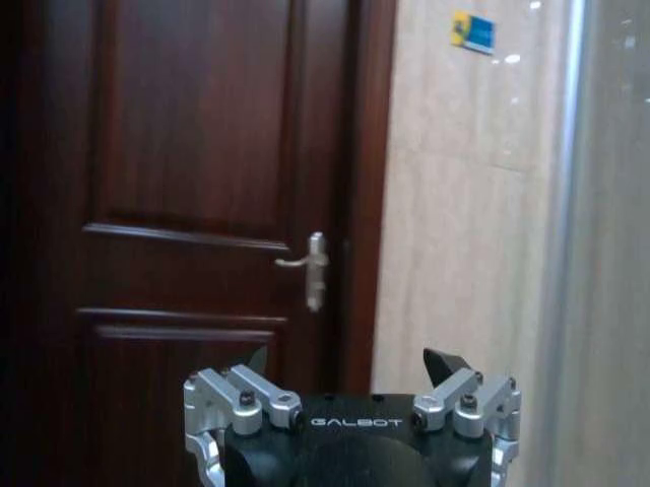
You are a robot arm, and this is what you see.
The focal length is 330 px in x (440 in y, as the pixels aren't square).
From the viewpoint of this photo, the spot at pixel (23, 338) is 26.5 in away.
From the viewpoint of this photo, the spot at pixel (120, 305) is 28.3 in away.
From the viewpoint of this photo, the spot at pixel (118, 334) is 28.3 in away.
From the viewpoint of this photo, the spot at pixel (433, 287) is 31.9 in away.
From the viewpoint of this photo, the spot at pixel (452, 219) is 32.3 in away.
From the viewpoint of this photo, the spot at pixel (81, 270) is 27.5 in away.
